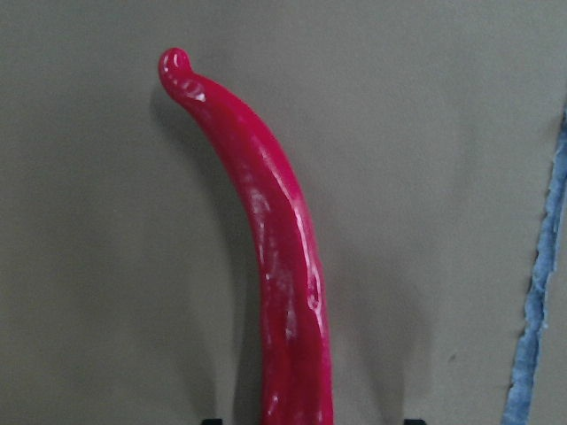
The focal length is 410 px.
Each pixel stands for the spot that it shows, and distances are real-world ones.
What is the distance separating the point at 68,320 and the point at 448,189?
0.15 m

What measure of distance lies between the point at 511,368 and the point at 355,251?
0.07 meters

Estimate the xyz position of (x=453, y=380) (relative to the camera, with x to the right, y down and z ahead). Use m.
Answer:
(0.064, 0.063, 0.156)

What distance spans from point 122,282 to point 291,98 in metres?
0.09

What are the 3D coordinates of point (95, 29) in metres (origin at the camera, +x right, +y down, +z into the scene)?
(-0.071, -0.070, 0.155)

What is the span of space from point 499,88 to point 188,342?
15.1 cm

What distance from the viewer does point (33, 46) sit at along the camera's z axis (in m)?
0.15

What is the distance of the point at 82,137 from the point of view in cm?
15.6

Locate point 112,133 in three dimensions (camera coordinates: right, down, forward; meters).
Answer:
(-0.065, -0.031, 0.156)

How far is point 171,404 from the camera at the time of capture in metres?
0.16

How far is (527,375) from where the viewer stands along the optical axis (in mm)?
155

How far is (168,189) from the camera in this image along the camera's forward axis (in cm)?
15.6

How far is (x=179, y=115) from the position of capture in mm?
155

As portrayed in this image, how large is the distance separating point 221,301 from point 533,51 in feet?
0.49

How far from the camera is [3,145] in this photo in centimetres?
15.6

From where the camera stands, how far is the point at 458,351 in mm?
155

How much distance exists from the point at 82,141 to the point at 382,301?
0.13 meters

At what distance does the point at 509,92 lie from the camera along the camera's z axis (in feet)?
0.50
